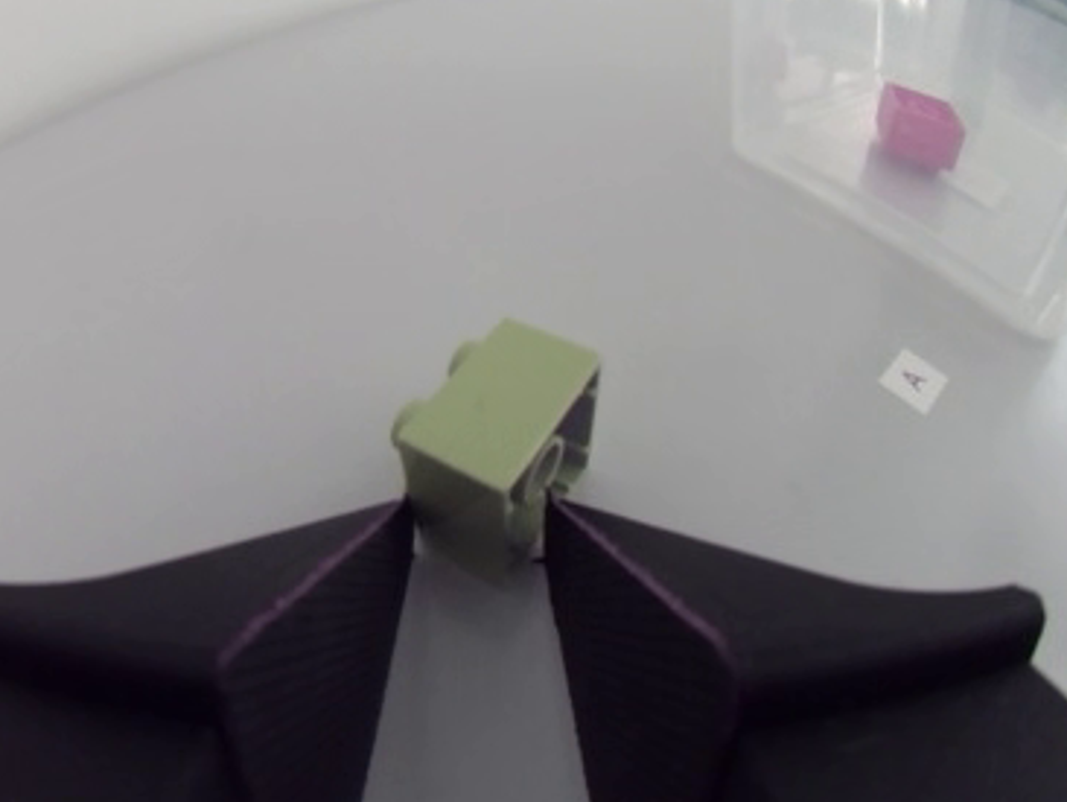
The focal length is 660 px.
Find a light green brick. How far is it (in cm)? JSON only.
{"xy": [505, 433], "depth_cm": 9.4}
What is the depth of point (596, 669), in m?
0.074
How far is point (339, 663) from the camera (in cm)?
6.6
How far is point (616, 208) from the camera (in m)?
0.196
